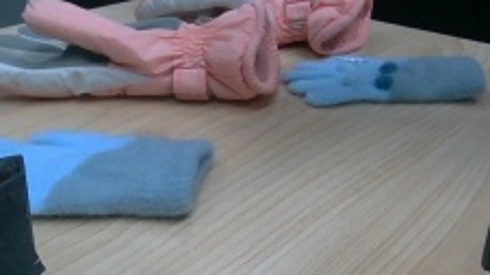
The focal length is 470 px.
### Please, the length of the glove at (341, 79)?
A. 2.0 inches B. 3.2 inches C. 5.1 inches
C.

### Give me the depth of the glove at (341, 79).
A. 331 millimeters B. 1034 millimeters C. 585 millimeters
A.

